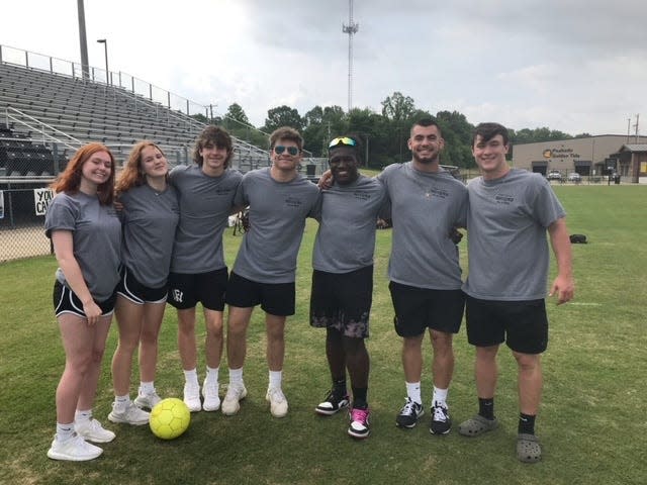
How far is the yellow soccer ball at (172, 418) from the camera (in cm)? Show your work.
Opposite edges: (149, 418), (191, 418)
Real span ≈ 28.7 cm
Span in pixels = 191 − 149 = 42 px
Focal length ≈ 500 px
Depth = focal length × real span / span in pixels = 500 × 28.7 / 42 = 341.7 cm
